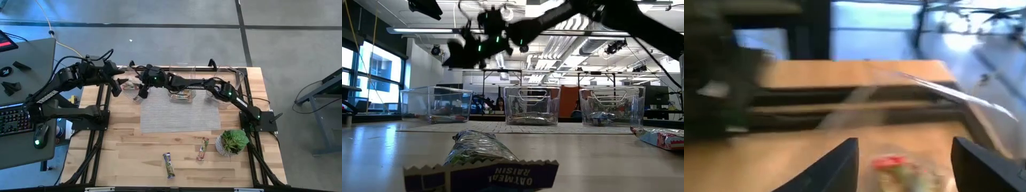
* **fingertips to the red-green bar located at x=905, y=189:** 19 cm
